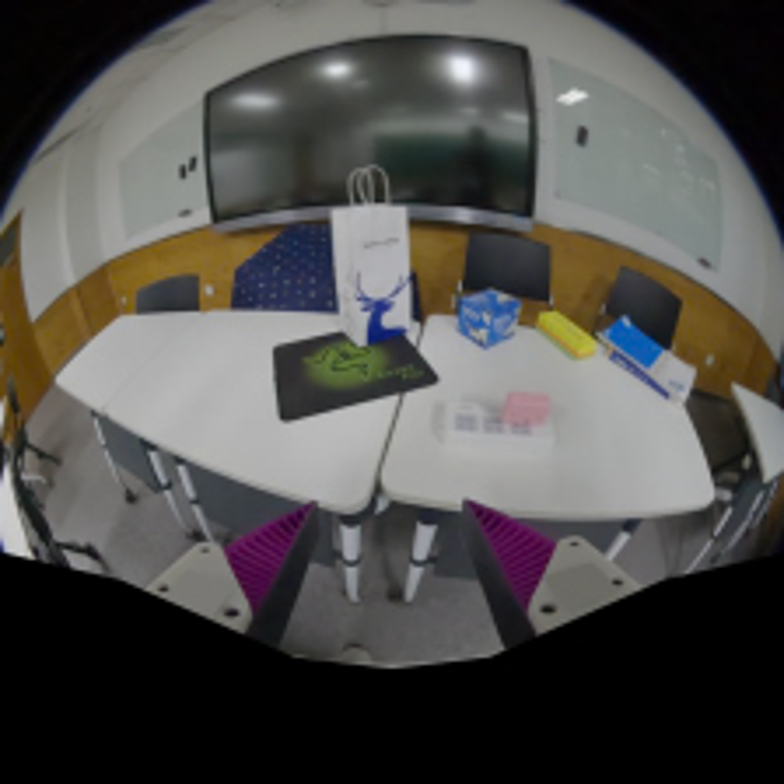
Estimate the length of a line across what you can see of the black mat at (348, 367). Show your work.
True size ≈ 29.1 cm
Opposite edges: (279, 384), (419, 350)
Size in the image = sqrt((419 - 279)^2 + (384 - 350)^2) = 144 px
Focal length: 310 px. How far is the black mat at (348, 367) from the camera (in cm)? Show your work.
Distance from the camera = focal length * true size / size in the image = 310 * 29.1 / 144 = 62.6 cm
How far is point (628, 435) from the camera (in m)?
0.45
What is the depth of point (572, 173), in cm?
104.9
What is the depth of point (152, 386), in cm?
56.8
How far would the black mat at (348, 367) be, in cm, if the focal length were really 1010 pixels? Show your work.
Distance from the camera = focal length * true size / size in the image = 1010 * 29.1 / 144 = 204.1 cm
